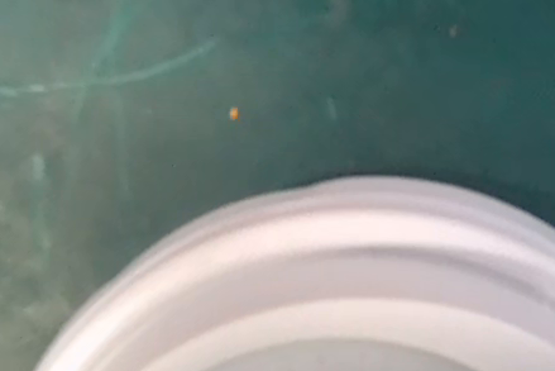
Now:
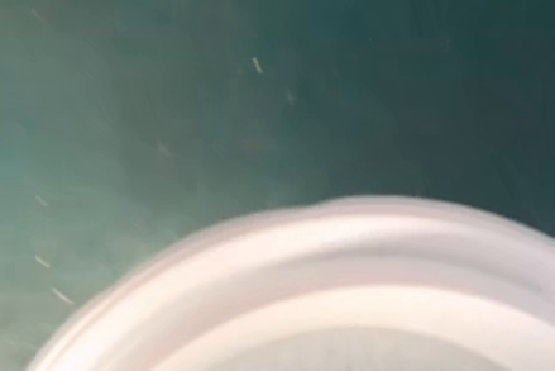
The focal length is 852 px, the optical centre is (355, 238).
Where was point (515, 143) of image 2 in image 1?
out of view
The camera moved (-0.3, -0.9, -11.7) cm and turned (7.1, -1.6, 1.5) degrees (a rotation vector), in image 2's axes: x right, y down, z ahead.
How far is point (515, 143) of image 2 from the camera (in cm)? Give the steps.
Match in image 1: out of view, so can't triangulate
Estimated depth ≈ 21.8 cm
